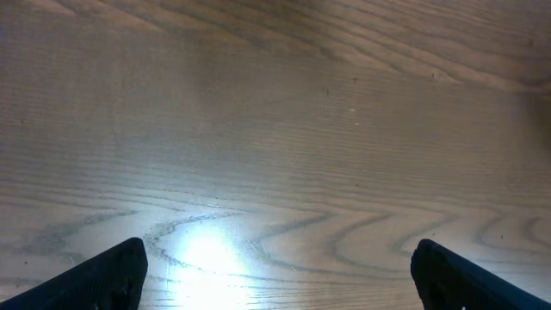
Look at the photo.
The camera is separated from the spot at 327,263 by 34.8 cm.
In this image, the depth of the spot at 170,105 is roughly 28.2 cm.
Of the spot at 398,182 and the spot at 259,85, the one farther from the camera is the spot at 398,182.
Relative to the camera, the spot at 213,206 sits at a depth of 30.5 cm.
